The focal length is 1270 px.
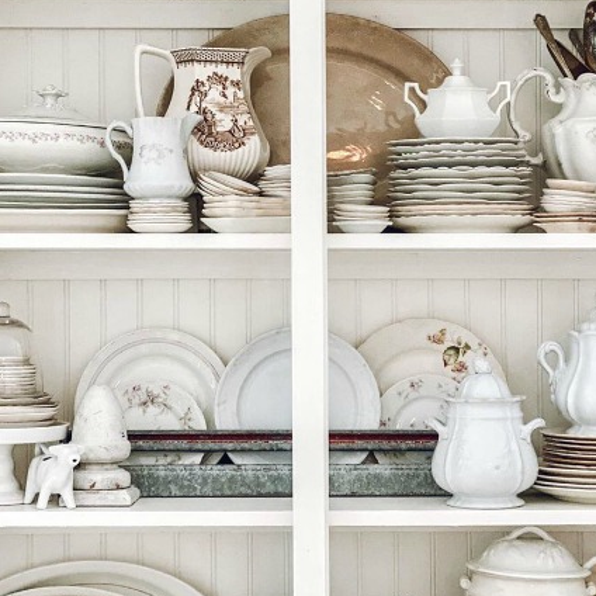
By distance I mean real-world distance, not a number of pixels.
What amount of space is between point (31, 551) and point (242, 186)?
72cm

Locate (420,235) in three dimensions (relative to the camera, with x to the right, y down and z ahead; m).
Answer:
(0.18, -0.09, 1.89)

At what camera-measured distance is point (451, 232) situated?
1918mm

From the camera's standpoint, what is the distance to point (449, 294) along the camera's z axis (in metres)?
2.14

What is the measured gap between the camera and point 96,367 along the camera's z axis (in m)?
2.11

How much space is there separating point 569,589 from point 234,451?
1.83 ft

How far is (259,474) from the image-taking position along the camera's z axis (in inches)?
78.0

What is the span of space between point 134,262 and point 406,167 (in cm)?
49

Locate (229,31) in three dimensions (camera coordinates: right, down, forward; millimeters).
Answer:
(-112, -437, 2089)

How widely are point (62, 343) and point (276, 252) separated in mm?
406

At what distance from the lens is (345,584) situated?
2126 mm

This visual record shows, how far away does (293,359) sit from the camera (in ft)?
5.96

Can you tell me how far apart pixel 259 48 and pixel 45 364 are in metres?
0.63

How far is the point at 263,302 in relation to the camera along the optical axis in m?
2.14

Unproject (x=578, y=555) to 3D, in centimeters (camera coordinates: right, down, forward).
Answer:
(47, 43, 212)

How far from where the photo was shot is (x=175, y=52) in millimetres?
2018

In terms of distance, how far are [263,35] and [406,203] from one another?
40 cm

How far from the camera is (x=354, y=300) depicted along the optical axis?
214 cm
